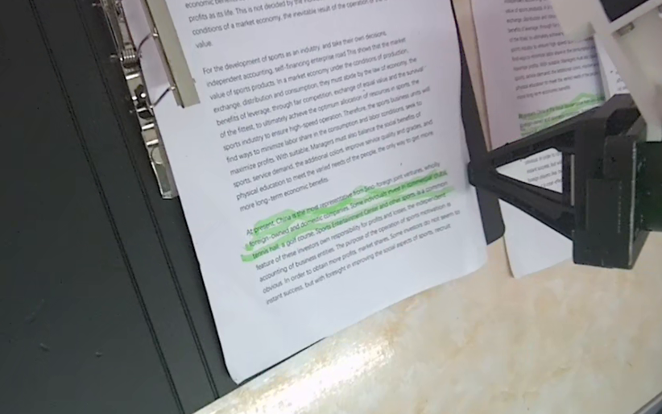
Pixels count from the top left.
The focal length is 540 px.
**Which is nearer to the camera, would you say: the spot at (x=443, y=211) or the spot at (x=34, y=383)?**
The spot at (x=34, y=383) is nearer.

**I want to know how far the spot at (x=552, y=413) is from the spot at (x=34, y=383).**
It's about 37.0 cm.

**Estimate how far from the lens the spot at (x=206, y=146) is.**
I'd say 28.5 cm.

